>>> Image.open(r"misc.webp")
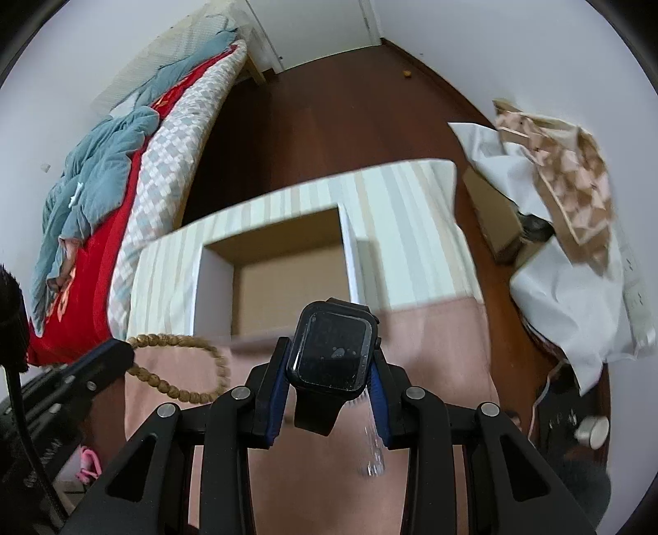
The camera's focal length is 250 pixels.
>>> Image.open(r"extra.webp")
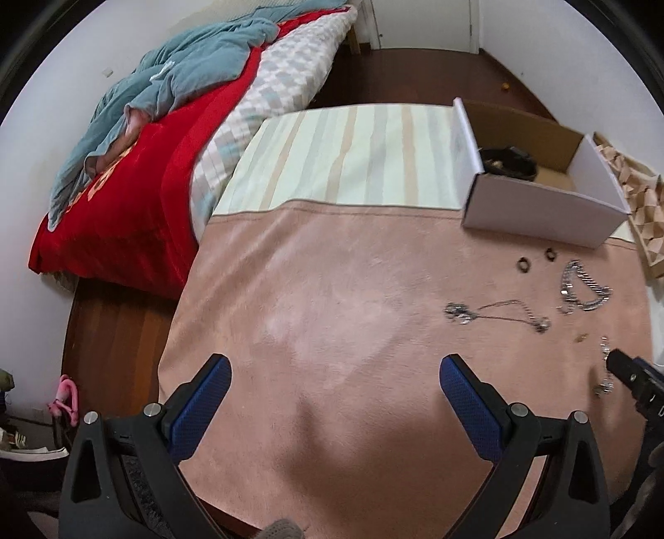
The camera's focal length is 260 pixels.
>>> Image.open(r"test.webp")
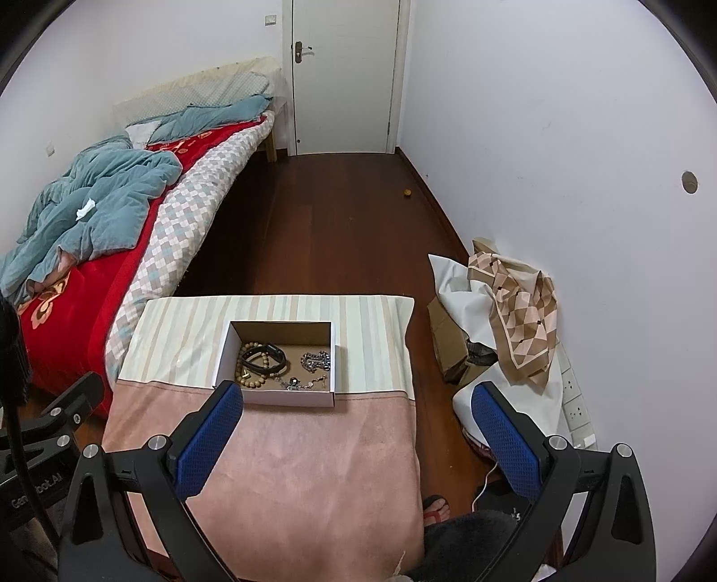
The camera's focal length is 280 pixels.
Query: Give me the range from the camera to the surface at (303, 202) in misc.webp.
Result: About 351 mm
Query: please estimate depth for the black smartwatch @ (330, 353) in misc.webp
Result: About 96 mm
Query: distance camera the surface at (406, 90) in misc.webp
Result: About 1063 mm
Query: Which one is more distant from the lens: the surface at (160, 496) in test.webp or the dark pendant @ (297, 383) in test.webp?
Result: The dark pendant @ (297, 383) in test.webp
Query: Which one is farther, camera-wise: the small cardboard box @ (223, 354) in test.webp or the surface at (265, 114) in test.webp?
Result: The surface at (265, 114) in test.webp
